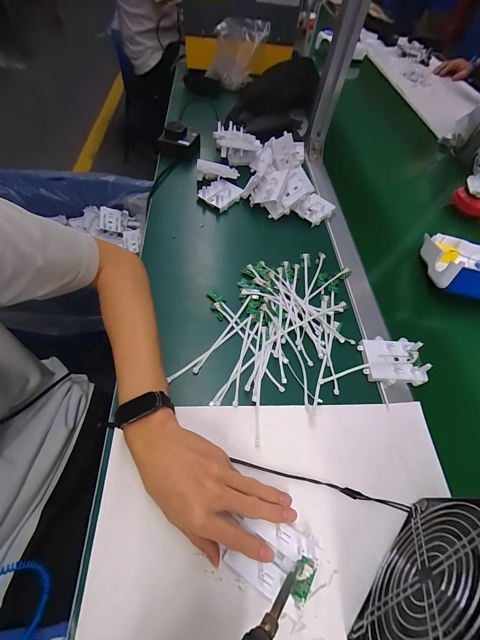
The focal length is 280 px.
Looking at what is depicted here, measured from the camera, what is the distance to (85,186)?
80.6 cm

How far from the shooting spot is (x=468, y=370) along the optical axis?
51.5 cm

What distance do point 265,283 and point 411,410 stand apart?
264mm

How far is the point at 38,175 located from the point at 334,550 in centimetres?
103.3

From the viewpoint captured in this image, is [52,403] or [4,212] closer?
[4,212]

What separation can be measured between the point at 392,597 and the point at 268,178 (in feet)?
1.963

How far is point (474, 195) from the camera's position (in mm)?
566

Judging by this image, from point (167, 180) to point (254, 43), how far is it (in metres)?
0.555

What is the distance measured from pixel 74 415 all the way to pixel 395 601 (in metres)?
0.450

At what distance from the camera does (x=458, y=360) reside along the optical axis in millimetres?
521

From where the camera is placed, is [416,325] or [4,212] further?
[416,325]

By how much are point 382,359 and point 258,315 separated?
0.186m

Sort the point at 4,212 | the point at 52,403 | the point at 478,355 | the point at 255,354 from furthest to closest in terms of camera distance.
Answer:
the point at 478,355 → the point at 52,403 → the point at 255,354 → the point at 4,212

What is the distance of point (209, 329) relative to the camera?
40.7 centimetres

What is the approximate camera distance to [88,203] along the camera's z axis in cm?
82.5

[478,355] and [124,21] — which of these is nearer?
[478,355]

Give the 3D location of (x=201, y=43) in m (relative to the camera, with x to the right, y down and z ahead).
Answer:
(-0.106, -0.764, 0.764)

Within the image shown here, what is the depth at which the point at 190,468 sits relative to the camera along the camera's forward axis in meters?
0.260

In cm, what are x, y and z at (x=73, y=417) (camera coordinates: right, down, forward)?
(-26.2, 15.4, 43.5)

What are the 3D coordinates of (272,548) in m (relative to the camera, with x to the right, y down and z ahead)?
(0.032, 0.221, 0.268)

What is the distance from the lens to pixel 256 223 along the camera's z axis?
1.774 feet

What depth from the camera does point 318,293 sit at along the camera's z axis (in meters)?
0.448

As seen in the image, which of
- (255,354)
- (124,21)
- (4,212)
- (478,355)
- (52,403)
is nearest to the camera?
(4,212)
